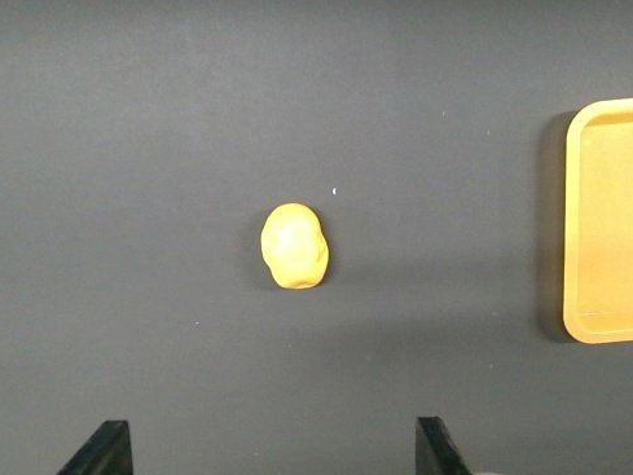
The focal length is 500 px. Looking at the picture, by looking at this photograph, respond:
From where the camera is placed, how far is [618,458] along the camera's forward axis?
620 millimetres

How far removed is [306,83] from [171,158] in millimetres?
166

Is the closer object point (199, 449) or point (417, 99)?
point (417, 99)

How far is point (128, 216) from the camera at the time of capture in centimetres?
55.7

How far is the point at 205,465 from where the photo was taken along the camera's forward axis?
60.9cm

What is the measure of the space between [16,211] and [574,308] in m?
0.637

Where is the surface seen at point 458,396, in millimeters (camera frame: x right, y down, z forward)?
(173, 194, 601)

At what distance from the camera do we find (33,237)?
0.558 metres

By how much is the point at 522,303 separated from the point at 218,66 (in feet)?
1.413

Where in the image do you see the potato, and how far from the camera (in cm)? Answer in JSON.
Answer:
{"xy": [297, 245], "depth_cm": 51.5}

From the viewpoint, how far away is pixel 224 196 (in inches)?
21.91

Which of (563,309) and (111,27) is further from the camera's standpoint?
(563,309)

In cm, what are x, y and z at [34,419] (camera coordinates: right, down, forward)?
(-34.7, 22.4, 59.4)

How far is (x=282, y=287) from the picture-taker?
0.575 m

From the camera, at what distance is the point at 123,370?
0.586 metres

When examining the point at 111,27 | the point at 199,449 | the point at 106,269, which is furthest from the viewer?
the point at 199,449

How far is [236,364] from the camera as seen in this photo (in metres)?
0.589

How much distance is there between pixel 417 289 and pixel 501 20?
0.979ft
